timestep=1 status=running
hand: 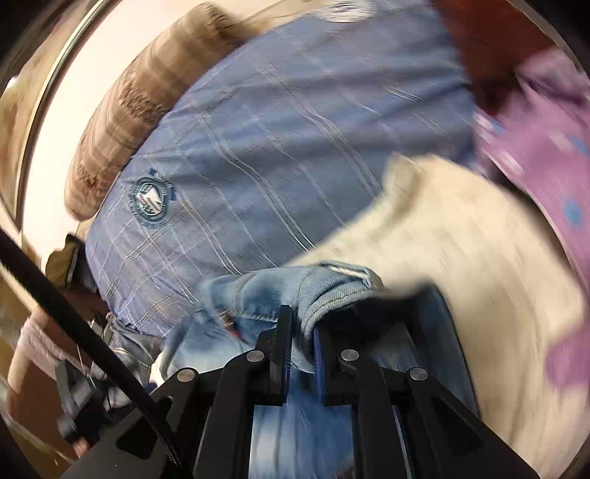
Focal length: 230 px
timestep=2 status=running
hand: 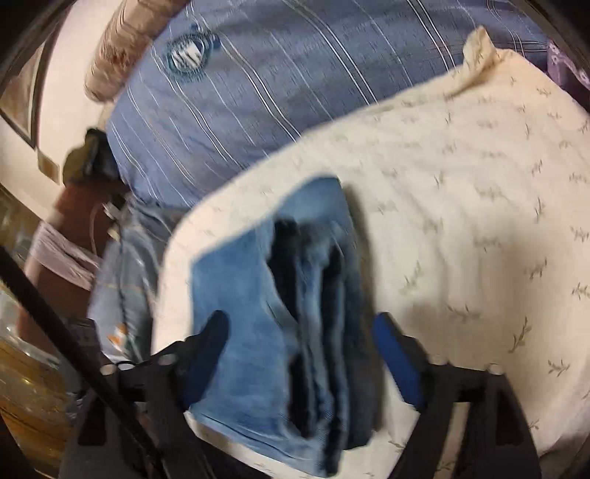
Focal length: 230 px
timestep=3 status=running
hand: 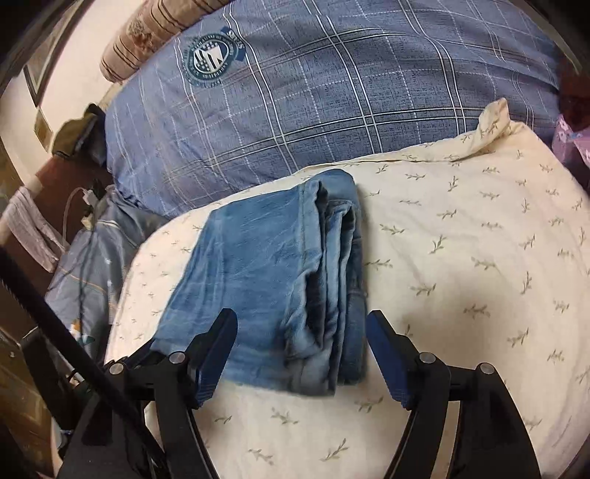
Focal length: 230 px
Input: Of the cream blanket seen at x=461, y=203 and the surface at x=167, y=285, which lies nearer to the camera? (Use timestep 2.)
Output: The cream blanket seen at x=461, y=203.
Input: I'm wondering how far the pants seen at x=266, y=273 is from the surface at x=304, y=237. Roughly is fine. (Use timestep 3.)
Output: 42 mm.
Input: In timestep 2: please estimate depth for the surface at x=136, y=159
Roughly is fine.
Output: 501 mm.
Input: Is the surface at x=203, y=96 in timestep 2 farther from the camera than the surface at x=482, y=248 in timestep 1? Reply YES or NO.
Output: YES.
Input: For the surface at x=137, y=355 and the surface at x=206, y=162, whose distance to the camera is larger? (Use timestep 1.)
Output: The surface at x=137, y=355.
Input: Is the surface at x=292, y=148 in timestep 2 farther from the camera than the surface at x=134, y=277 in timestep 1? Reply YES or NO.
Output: NO.
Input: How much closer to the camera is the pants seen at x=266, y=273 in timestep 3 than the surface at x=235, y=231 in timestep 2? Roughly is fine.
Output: 160 mm.
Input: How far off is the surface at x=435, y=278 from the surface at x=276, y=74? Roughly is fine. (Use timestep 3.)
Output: 380 mm.
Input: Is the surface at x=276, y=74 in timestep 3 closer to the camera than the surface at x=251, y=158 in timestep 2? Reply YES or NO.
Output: YES.
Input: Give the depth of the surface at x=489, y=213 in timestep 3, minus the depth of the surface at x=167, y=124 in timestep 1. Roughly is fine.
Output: -179 mm.
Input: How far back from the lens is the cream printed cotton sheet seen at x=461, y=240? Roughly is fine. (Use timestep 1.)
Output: 220 mm.
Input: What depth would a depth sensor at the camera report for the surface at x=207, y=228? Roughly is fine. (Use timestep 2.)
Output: 405 mm.
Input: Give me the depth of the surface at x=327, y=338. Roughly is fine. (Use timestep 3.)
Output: 134 mm.
